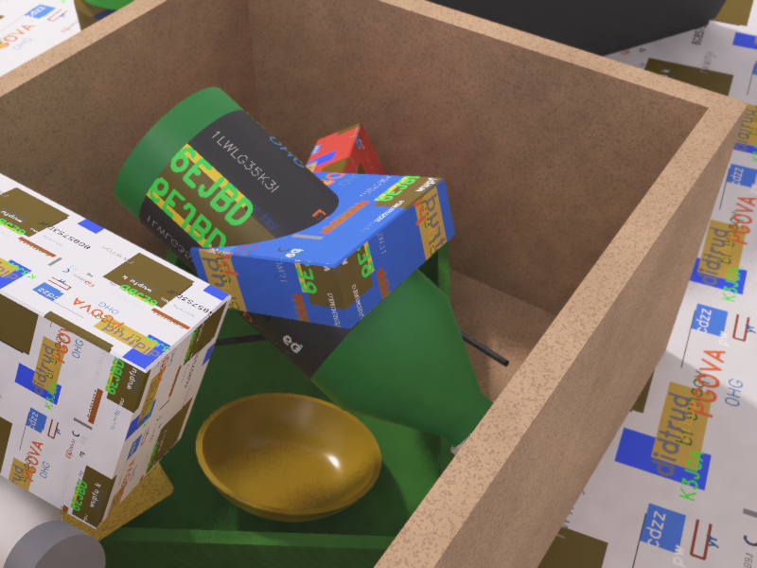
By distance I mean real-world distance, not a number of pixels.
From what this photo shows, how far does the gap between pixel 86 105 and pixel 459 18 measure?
0.20 metres

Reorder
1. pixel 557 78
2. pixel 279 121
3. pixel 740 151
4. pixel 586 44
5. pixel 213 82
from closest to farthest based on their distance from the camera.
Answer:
pixel 557 78
pixel 213 82
pixel 279 121
pixel 740 151
pixel 586 44

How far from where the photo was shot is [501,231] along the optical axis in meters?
0.53

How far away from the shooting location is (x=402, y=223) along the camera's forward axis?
14.54 inches

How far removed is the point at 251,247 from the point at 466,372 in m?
0.10

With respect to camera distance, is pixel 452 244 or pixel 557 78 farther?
pixel 452 244

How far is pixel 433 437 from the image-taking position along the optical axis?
0.48 m

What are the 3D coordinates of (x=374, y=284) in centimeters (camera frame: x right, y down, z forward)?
(-0.2, 0.0, 35.8)

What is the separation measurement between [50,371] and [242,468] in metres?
0.19

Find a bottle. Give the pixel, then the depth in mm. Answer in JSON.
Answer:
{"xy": [271, 196], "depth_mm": 374}

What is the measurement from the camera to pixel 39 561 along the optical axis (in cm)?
28.3

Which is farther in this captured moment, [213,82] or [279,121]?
[279,121]

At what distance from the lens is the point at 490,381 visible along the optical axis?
0.52 metres

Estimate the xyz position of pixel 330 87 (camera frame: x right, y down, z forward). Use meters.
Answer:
(-0.028, -0.117, 0.544)

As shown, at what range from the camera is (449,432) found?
0.39 metres

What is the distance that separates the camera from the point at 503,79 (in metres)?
0.47

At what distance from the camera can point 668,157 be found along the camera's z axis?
0.44 metres
